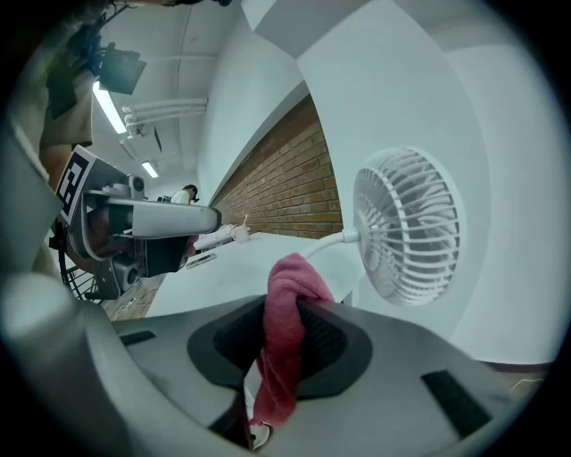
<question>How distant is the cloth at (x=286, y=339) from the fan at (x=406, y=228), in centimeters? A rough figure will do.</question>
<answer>11 cm</answer>
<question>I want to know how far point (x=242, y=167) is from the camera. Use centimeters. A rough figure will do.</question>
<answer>135 cm</answer>
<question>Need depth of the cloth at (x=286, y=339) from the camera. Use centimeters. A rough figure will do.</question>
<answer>8 cm</answer>
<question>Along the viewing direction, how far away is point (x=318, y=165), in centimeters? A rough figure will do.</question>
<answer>65 cm</answer>
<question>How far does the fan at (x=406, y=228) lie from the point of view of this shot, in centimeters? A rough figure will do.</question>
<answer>6 cm</answer>
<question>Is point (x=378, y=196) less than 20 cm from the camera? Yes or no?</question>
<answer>yes</answer>
